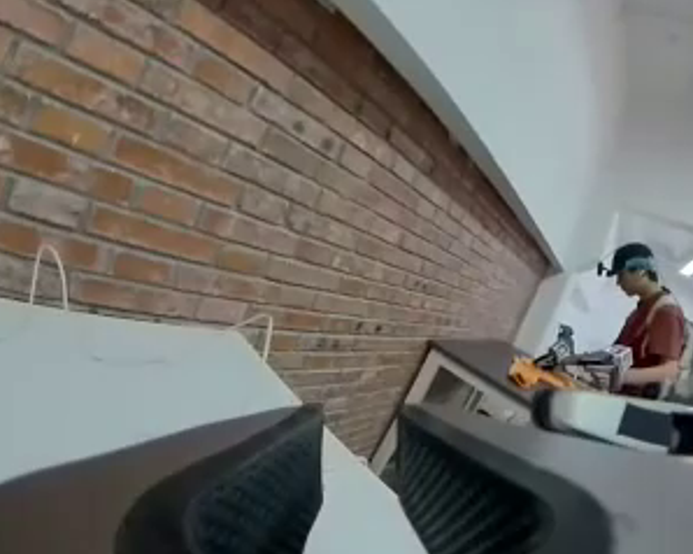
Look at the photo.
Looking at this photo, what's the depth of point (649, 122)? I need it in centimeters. 226
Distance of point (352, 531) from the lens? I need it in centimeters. 38
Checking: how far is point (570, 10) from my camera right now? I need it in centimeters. 102
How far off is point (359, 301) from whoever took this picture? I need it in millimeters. 1048
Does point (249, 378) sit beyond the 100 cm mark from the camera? nope
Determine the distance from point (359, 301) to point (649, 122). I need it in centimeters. 317
